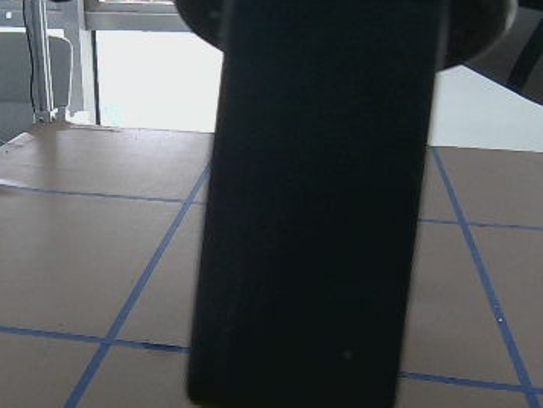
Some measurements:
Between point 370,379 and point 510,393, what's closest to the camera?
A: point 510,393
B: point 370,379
B
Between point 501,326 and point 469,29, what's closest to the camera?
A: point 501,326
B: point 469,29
B
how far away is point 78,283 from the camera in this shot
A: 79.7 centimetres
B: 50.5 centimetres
A
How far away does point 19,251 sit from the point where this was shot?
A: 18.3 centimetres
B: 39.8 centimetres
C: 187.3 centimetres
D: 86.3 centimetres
D
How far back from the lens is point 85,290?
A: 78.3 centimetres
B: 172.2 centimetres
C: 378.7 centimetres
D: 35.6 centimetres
A
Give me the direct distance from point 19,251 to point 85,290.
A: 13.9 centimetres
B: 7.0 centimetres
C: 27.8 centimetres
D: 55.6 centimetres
A
